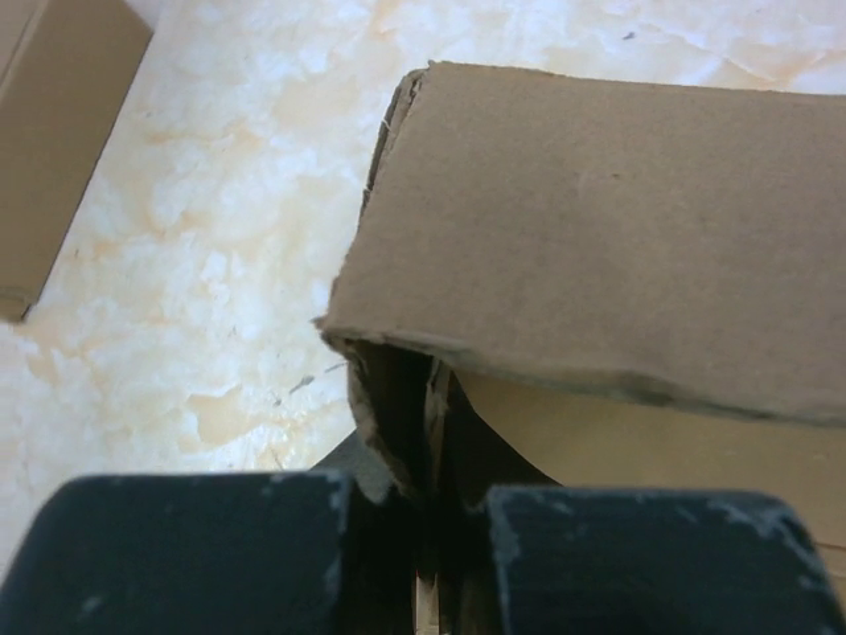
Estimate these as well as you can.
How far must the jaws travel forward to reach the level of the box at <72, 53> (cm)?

About 19.7 centimeters along the axis.

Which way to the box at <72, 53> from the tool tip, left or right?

Pretty sure it's left.

